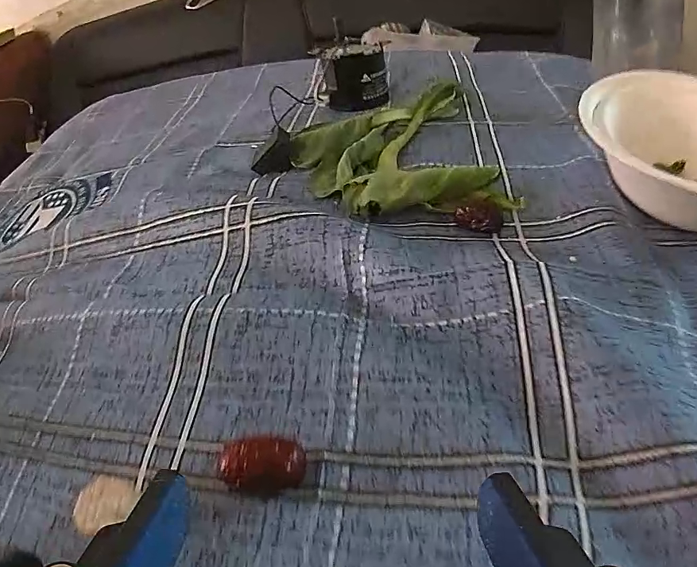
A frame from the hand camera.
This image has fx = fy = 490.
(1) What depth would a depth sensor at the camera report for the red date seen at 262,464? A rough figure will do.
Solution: Maybe 16 centimeters.
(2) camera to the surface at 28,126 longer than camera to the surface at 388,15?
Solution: yes
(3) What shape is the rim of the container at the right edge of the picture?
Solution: Its rim is rounded.
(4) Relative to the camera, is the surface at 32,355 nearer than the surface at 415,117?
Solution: yes
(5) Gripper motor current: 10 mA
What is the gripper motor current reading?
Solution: It reads 10 mA.
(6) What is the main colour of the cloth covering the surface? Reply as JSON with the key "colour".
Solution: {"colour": "blue"}
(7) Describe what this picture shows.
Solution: A gripper is over a striped cloth with wrinkled reddish items, a leafy vegetable, a pale lump, a black cylindrical object and a white bowl on it.
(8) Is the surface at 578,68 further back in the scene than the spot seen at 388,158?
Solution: yes
